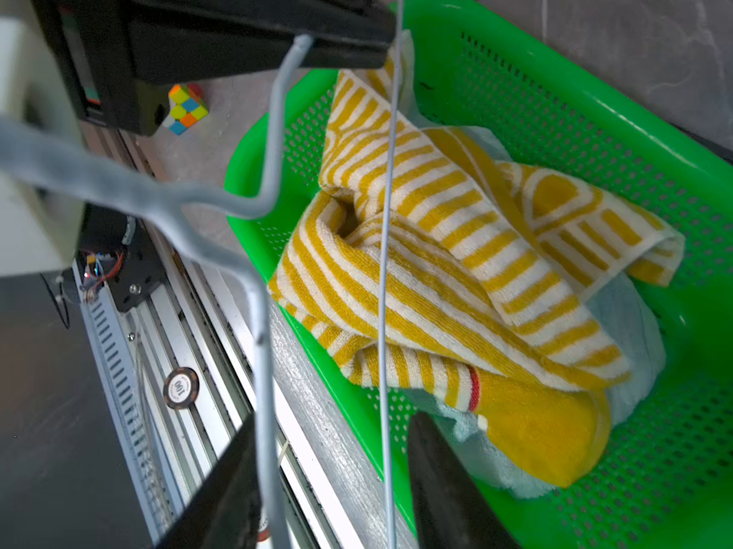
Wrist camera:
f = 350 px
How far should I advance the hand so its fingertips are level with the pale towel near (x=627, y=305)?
About 0.149 m
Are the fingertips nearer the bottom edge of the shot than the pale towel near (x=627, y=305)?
Yes
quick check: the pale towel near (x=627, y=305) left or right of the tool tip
Right
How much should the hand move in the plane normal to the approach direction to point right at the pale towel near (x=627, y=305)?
Right: 0.213 m / down: 0.073 m
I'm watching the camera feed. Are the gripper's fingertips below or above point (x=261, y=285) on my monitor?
Below
